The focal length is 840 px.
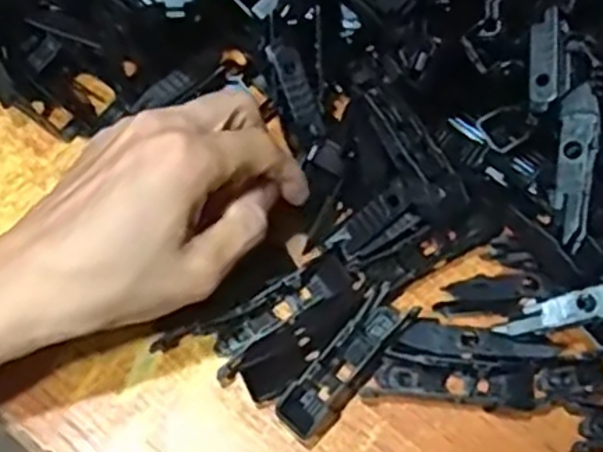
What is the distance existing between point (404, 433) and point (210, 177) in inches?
5.20

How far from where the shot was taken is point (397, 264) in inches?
14.13

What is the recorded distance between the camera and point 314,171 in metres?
0.356

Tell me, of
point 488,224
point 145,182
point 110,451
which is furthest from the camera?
point 488,224

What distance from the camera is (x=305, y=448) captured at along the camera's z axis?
333 millimetres

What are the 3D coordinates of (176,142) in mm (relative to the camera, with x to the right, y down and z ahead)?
(-43, -29, 285)

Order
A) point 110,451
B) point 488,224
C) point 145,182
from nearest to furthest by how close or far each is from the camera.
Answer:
point 145,182 < point 110,451 < point 488,224

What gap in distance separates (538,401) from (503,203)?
8.1 cm

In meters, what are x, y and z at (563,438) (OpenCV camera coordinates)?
(0.105, 0.085, 0.338)

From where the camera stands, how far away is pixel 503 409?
0.341 meters

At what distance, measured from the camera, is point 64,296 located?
0.920ft

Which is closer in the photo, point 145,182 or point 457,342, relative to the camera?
point 145,182

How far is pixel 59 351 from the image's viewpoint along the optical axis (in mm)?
341

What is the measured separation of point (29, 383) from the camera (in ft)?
1.108

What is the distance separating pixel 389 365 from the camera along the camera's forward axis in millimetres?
344

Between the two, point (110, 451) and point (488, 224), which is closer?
point (110, 451)

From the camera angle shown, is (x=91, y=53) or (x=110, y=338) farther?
(x=91, y=53)

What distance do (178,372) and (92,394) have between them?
3.5 cm

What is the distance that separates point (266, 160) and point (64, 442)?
137 millimetres

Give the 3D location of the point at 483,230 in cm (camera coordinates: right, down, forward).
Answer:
(8.0, 0.2, 36.7)

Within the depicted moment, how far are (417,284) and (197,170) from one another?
12.4cm

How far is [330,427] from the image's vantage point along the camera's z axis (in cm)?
33.6

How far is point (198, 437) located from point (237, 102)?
133mm
